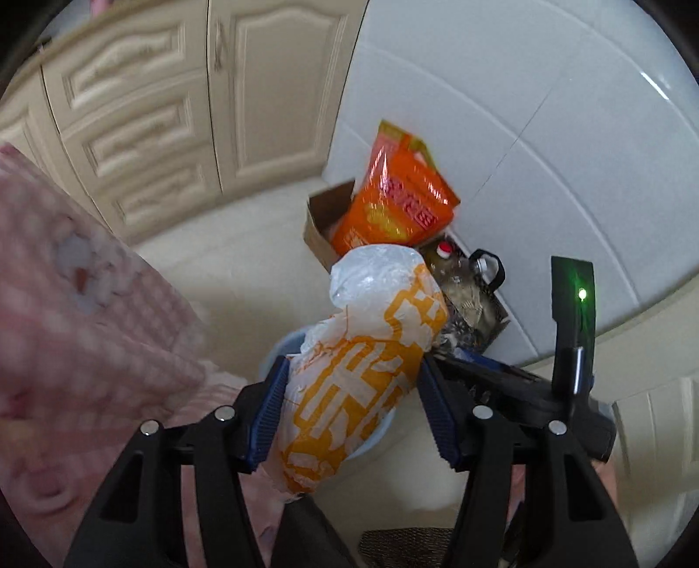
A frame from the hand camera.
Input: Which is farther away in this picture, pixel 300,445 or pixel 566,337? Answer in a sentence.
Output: The farther one is pixel 566,337.
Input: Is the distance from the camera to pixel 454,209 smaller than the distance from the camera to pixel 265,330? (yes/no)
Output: yes
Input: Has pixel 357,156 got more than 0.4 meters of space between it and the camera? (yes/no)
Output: yes
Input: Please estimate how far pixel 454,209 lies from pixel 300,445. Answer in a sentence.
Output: It's about 0.616 meters.
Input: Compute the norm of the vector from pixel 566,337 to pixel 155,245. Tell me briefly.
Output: Around 1.022 meters, point to point.
